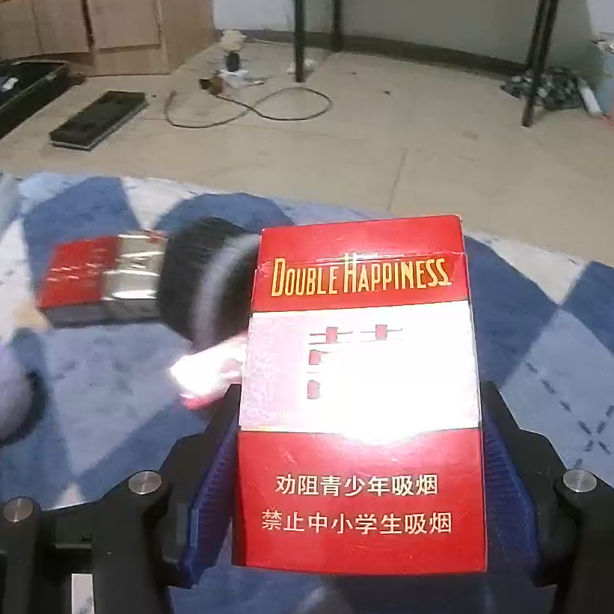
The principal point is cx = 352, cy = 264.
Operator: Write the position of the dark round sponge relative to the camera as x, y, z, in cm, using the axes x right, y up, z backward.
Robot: -7.0, -0.4, -22.1
